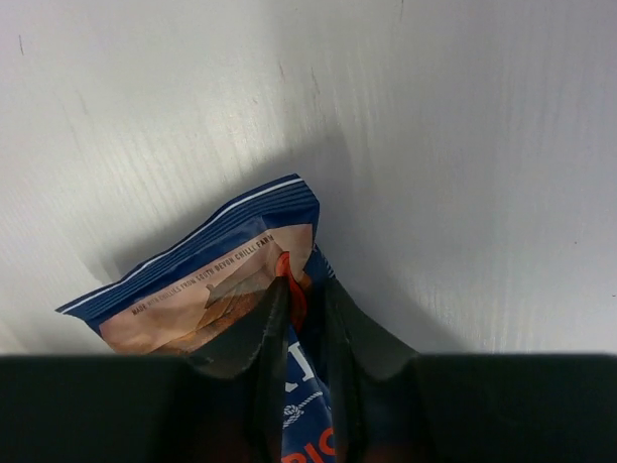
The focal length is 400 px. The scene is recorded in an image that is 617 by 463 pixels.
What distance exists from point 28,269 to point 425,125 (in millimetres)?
206

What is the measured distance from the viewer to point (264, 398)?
0.061 metres

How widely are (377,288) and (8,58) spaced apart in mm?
160

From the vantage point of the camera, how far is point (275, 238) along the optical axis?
131 mm

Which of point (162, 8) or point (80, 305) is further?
point (80, 305)

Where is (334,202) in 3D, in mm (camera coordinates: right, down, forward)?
(9, -10, 140)

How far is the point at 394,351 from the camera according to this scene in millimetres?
78

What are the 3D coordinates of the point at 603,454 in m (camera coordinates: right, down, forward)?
(0.022, 0.017, 0.029)

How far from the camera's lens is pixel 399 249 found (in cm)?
14.4

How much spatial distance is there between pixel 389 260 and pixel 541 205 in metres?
0.053

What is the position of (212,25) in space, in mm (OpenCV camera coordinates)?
(-29, -62, 118)

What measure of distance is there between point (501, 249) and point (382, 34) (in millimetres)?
80

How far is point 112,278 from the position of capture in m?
0.191

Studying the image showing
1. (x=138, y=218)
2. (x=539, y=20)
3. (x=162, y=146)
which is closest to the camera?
(x=539, y=20)

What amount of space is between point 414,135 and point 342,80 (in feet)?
0.091

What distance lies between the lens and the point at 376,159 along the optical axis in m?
0.128

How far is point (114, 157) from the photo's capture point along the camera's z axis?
15.3cm

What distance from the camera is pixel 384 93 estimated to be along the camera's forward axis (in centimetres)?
11.7

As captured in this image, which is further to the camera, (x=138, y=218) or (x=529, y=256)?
(x=138, y=218)

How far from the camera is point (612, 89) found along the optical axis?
103mm

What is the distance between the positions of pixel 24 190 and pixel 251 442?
169 millimetres

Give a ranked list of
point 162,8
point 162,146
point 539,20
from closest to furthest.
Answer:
point 539,20
point 162,8
point 162,146

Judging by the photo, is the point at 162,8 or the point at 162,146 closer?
the point at 162,8
